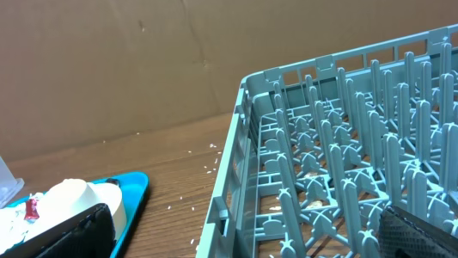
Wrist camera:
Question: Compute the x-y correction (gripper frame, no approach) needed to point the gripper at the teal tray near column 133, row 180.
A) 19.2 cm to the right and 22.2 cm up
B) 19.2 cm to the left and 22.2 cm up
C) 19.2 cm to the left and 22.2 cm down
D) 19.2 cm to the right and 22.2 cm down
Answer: C

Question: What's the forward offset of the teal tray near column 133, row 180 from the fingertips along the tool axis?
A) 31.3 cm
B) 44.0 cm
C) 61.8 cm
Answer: A

